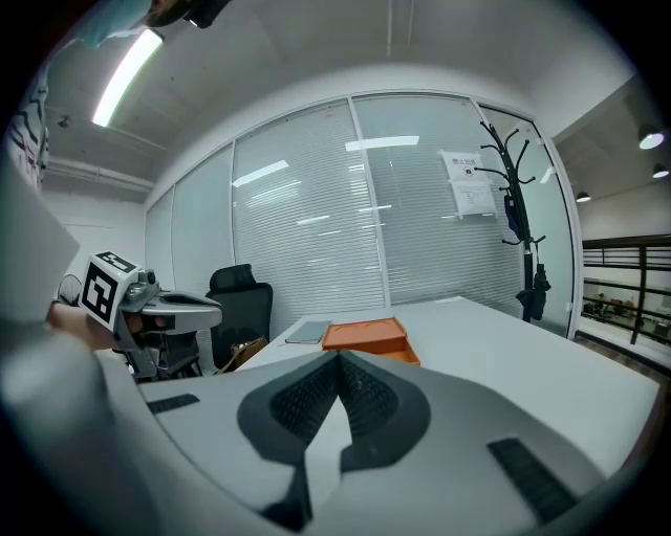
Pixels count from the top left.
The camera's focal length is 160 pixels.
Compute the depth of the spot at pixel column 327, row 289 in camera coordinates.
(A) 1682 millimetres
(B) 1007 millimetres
(B)

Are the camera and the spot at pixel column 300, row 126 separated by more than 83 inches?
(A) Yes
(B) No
(B)

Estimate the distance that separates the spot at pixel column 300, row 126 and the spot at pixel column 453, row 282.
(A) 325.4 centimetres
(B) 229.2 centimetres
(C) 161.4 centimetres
(C)

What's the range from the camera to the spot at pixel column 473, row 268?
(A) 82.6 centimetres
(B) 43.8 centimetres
(A)

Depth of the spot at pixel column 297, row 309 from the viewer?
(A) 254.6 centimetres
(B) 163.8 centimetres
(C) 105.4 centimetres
(C)

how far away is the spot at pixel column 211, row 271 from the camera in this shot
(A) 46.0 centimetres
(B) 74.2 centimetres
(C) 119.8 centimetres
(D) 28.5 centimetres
(C)

